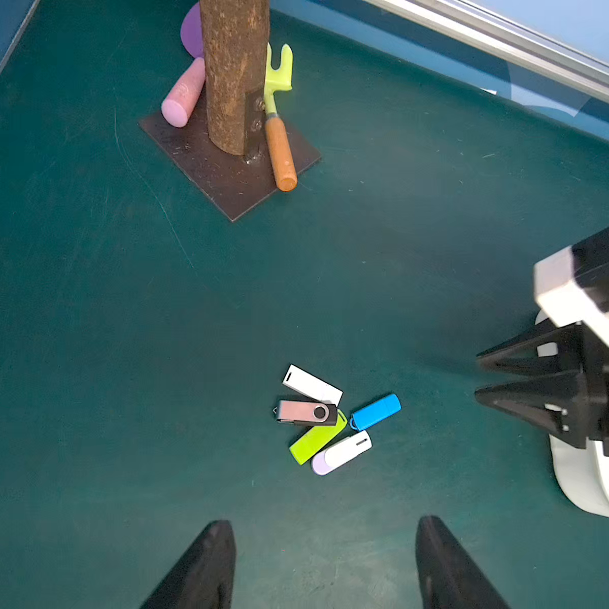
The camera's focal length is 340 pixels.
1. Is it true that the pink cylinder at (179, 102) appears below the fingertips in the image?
No
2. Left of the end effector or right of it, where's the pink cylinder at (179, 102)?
Left
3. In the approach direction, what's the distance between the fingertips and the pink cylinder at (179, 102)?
32.5 centimetres
